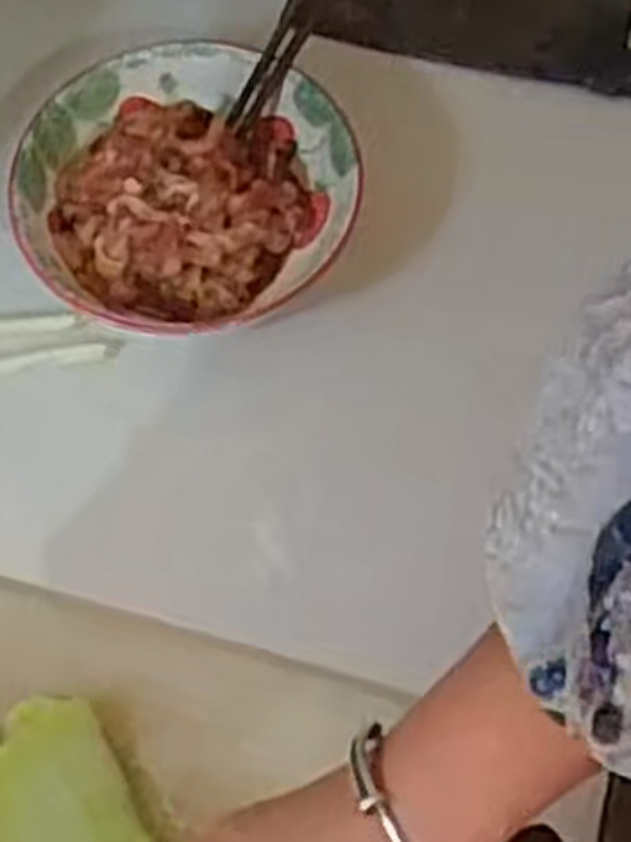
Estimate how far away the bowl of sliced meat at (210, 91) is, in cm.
67.5
